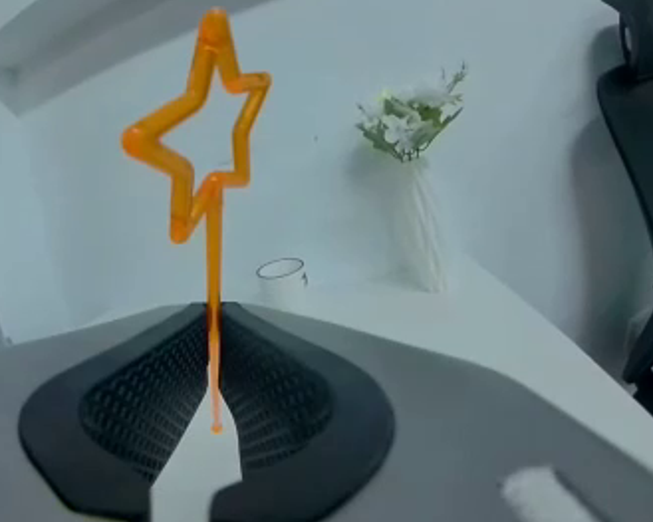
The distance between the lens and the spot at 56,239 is 0.575 m.
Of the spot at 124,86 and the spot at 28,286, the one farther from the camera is the spot at 28,286.
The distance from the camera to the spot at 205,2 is 0.409 m.
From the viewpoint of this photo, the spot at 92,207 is 0.548 m away.
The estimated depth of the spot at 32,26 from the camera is 0.293 m.
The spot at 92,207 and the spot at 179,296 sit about 0.299 m from each other.
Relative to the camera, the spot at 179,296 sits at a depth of 0.623 m.
